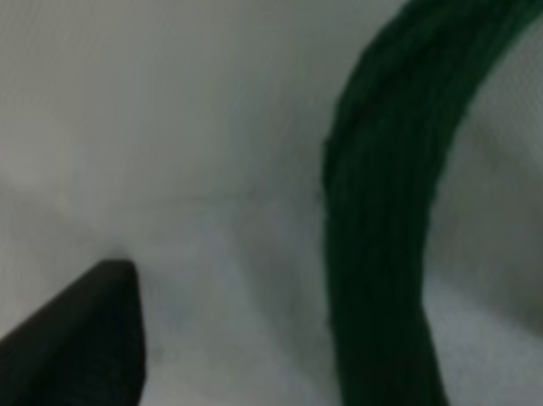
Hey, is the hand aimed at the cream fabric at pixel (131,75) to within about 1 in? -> No
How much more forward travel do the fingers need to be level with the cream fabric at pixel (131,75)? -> 0.3 in
